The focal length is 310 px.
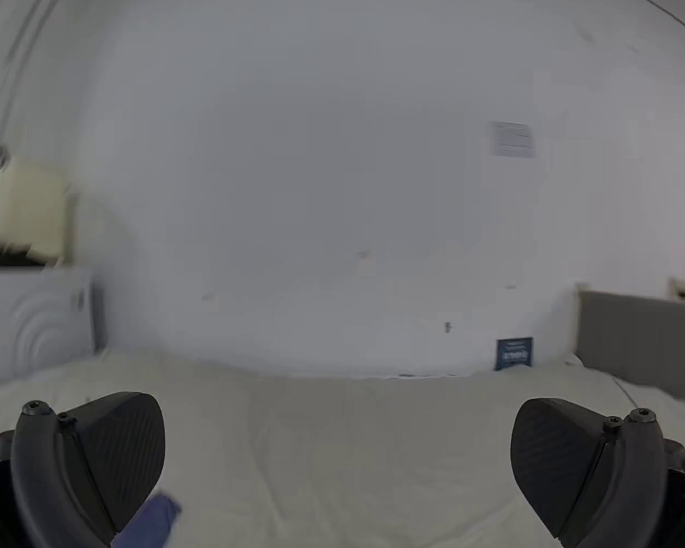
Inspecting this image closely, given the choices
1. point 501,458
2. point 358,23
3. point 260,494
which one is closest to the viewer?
point 260,494

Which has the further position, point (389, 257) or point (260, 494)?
point (389, 257)

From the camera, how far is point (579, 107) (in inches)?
43.70

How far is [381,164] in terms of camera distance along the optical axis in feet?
3.839

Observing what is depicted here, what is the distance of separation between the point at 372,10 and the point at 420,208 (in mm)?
1030

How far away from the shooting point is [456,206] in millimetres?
1162

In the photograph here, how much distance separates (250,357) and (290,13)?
1.630m

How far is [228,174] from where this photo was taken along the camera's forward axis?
1200 mm

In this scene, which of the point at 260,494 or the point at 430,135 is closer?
the point at 260,494

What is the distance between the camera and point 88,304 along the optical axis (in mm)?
1112

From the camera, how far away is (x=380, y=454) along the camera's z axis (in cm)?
60.5

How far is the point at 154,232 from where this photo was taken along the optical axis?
122.9 centimetres

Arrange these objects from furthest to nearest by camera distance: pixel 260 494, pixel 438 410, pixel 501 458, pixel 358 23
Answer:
pixel 358 23 > pixel 438 410 > pixel 501 458 > pixel 260 494

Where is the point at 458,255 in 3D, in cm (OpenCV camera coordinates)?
(45.5, -6.9, 116.9)

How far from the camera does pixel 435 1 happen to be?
3.680 feet

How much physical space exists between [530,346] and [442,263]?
21.52 inches

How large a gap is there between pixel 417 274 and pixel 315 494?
88.0 cm

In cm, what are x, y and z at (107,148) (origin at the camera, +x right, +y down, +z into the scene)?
(-123.5, -62.4, 123.1)

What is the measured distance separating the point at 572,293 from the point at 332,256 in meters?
1.055

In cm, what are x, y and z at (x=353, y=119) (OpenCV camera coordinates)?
(4.8, -63.0, 116.7)

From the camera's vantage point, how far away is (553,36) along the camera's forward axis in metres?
1.098

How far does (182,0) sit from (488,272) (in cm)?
221.8
